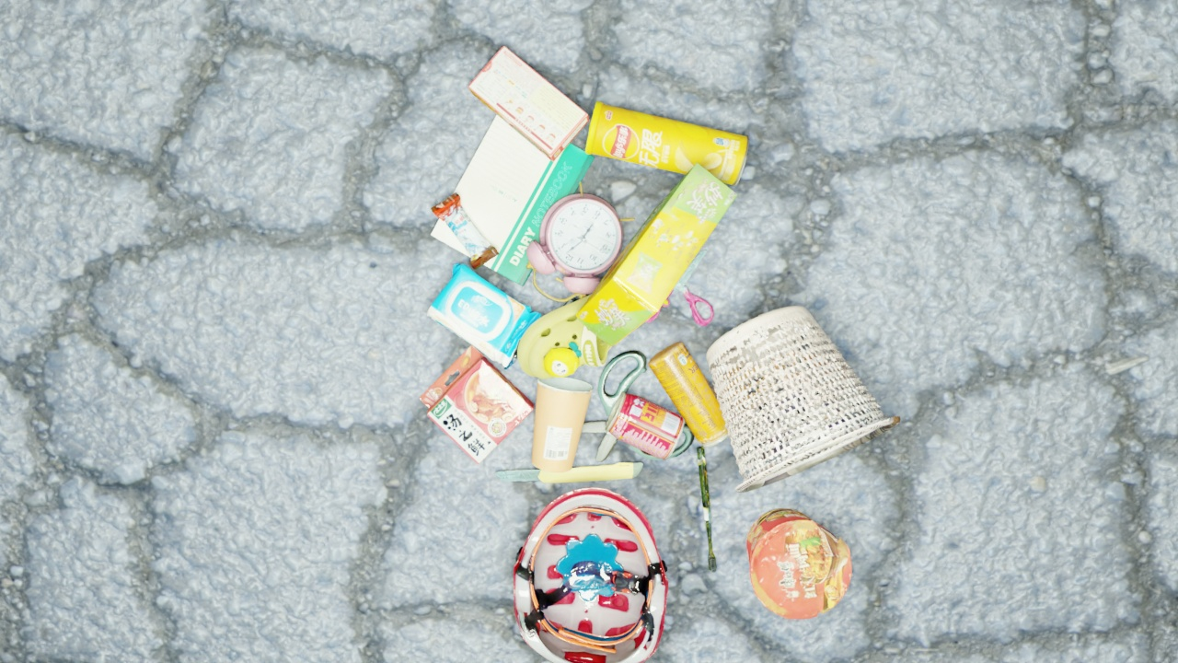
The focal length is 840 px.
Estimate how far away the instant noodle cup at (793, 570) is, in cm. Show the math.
Edge pixels: (793, 509), (793, 619)
Actual size ≈ 15.4 cm
Size in the image = 619 - 509 = 110 px
Distance = focal length * actual size / size in the image = 840 * 15.4 / 110 = 117.6 cm
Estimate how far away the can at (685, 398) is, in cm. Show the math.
Edge pixels: (663, 349), (721, 440)
Actual size ≈ 15.2 cm
Size in the image = sqrt((721 - 663)^2 + (440 - 349)^2) = 108 px
Distance = focal length * actual size / size in the image = 840 * 15.2 / 108 = 118.2 cm
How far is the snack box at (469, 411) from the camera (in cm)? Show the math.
Edge pixels: (444, 371), (508, 435)
Actual size ≈ 12.8 cm
Size in the image = sqrt((508 - 444)^2 + (435 - 371)^2) = 91 px
Distance = focal length * actual size / size in the image = 840 * 12.8 / 91 = 118.2 cm
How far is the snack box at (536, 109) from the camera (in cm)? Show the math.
Edge pixels: (484, 66), (572, 139)
Actual size ≈ 15.6 cm
Size in the image = sqrt((572 - 484)^2 + (139 - 66)^2) = 114 px
Distance = focal length * actual size / size in the image = 840 * 15.6 / 114 = 114.9 cm
